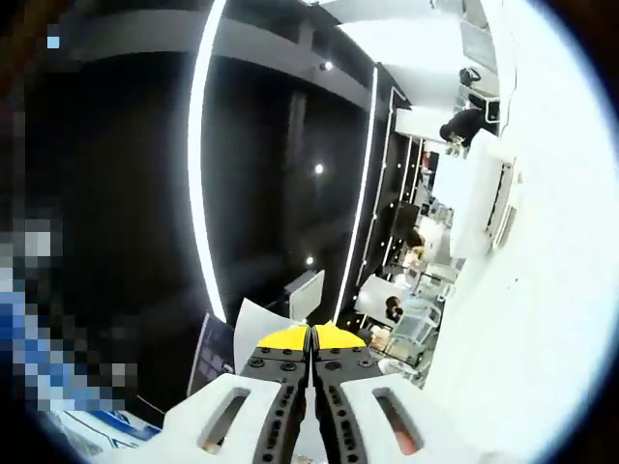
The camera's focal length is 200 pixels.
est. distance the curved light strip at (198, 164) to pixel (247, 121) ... 0.9 m
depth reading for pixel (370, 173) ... 4.4 m
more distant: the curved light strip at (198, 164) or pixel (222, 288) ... Pixel (222, 288)
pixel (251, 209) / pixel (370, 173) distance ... 3.1 m
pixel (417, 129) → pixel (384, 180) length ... 1.7 m
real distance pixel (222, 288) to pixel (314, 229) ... 1.8 m
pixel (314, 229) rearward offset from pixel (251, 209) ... 1.1 m
